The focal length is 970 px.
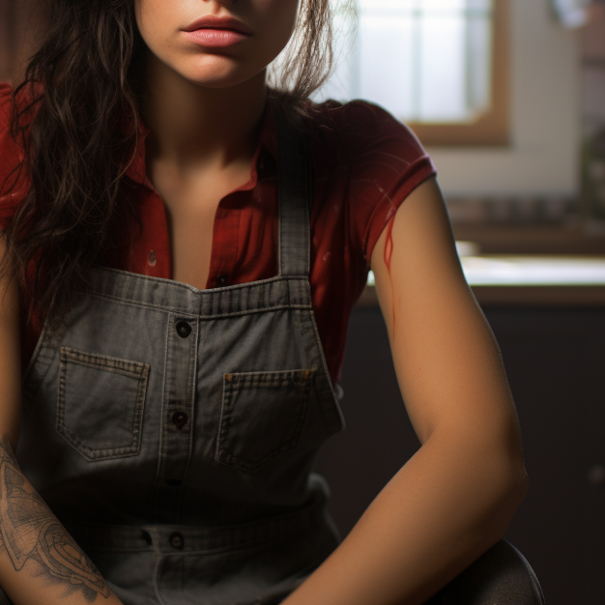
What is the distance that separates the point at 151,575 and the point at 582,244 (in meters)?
2.02

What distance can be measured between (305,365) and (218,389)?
0.11m

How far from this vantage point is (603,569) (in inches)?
84.4

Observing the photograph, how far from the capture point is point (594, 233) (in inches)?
109

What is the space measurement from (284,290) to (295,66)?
12.6 inches

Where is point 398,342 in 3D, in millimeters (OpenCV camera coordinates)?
(103, 43, 1060)

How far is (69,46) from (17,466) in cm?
46

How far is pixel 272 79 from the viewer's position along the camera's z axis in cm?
134

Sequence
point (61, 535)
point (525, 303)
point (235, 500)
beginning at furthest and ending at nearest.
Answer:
point (525, 303) > point (235, 500) > point (61, 535)

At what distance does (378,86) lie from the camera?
2929 mm

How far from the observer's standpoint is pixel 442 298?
1.04 m

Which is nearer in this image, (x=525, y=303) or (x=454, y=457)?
(x=454, y=457)

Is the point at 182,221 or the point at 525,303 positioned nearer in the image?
the point at 182,221

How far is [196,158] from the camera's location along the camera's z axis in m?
1.14

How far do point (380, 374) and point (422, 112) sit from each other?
1.14 metres

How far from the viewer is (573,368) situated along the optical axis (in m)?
2.10

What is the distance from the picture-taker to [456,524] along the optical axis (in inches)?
36.0

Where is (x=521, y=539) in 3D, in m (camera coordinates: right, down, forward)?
(0.46, 0.50, 2.12)

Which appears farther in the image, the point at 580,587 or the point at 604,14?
the point at 604,14

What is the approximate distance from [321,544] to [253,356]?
25 cm

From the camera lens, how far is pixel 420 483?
93 centimetres

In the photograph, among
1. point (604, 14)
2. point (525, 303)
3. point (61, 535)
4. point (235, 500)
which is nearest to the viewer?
point (61, 535)

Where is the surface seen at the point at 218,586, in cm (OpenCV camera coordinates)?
(-9, 31, 108)
